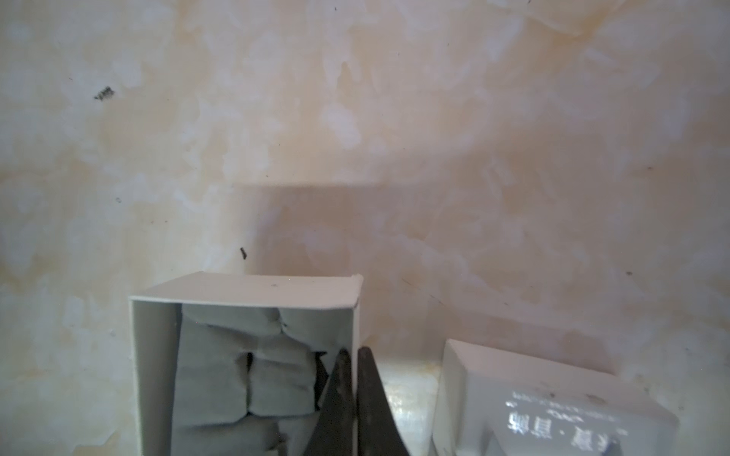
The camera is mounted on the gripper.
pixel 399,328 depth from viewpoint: 12.6 centimeters.
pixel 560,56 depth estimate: 12.4 centimeters.
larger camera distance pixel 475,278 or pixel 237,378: Pixel 475,278.
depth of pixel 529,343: 12.0 centimeters.
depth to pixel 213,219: 13.9 centimeters.
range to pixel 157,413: 8.9 centimeters.
